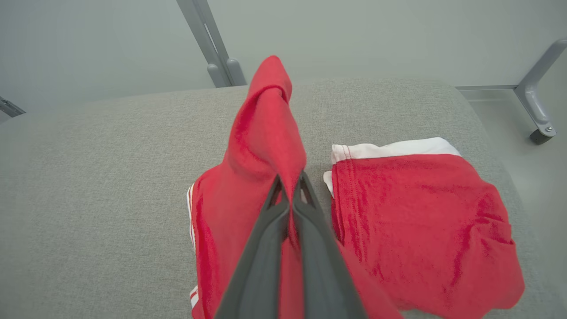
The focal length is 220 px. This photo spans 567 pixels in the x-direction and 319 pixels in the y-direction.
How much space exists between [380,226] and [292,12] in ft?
1.88

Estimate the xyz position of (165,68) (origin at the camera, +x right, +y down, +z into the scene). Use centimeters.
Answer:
(-39.6, -30.2, 72.1)

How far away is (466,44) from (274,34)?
54.5 centimetres

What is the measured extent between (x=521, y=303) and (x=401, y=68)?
0.65 meters

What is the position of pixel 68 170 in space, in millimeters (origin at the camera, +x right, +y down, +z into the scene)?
(-357, 20, 347)

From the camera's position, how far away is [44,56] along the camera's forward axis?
2.269ft

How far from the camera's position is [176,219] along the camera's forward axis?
0.901ft

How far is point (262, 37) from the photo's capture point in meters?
0.63

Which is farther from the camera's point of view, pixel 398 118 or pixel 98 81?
pixel 98 81

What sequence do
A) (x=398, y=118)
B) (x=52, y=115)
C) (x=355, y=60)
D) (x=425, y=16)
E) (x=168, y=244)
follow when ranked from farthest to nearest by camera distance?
(x=355, y=60) → (x=425, y=16) → (x=52, y=115) → (x=398, y=118) → (x=168, y=244)

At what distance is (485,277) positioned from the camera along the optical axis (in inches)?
7.03

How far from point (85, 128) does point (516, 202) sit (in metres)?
0.67

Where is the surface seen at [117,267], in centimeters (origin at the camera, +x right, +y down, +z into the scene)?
(-20.0, 13.0, 25.4)

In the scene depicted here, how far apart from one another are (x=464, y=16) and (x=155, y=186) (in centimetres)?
79.8

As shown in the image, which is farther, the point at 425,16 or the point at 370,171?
the point at 425,16

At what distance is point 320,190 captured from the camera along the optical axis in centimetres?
27.0

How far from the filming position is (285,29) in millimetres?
604

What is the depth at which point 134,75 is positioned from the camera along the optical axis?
0.75m

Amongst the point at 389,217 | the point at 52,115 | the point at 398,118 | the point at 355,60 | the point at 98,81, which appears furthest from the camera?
the point at 98,81

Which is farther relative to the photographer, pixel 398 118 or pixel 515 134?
pixel 515 134

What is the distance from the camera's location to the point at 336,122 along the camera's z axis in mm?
332

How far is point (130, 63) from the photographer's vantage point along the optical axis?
70.8 cm

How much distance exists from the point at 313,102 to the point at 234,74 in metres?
0.47
